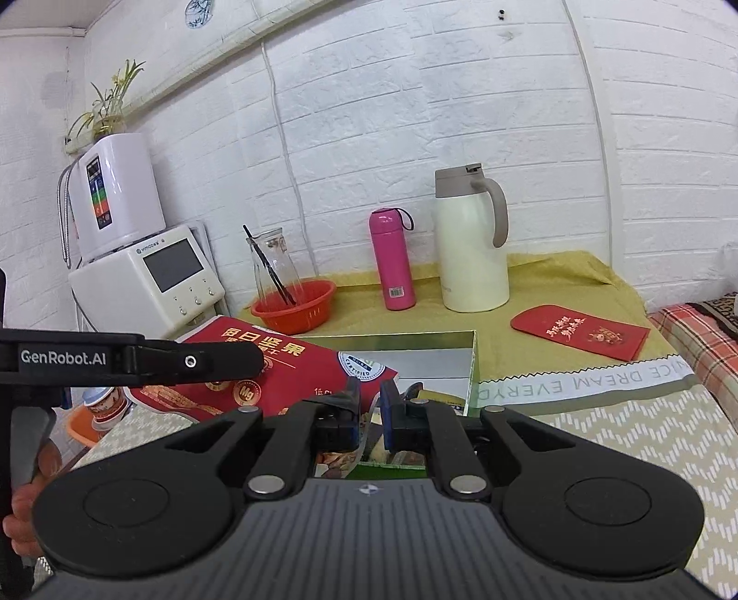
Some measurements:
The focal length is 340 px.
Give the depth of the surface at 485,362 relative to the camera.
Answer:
44.8 cm
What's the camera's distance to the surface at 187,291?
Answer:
74.6 cm
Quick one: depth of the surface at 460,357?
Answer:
40.6 cm
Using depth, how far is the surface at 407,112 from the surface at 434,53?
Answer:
14.1 cm
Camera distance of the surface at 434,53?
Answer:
54.6 cm
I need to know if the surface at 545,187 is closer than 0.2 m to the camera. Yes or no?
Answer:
no
